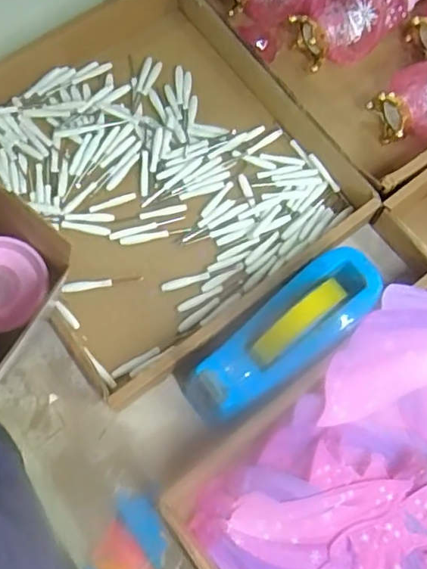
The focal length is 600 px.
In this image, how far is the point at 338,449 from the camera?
21.61 inches

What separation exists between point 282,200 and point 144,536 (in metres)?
0.370

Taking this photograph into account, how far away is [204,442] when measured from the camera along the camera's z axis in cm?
59.0

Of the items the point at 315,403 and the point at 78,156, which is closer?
the point at 315,403

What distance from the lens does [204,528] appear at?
1.854 ft

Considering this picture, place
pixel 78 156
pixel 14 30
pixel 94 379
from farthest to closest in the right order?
pixel 14 30, pixel 78 156, pixel 94 379

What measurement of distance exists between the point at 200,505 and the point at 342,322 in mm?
213

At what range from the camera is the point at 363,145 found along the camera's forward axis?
2.343ft

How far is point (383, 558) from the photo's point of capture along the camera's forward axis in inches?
20.48

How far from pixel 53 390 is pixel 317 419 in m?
0.260

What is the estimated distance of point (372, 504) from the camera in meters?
0.527

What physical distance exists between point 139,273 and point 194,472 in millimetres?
208

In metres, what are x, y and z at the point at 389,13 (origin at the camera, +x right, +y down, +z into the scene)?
(0.213, -0.328, 0.697)

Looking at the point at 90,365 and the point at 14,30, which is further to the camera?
the point at 14,30

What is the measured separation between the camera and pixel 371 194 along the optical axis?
0.639 meters

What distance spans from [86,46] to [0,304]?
1.548 ft

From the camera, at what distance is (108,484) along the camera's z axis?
58.7cm

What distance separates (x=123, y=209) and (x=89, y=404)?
0.685ft

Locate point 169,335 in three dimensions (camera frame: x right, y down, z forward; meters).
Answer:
(-0.046, 0.052, 0.627)

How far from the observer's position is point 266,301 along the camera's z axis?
57.7cm

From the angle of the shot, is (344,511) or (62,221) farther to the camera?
(62,221)

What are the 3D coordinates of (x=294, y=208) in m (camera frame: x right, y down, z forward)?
(0.091, -0.087, 0.672)

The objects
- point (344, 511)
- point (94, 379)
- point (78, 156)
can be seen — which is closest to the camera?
point (344, 511)
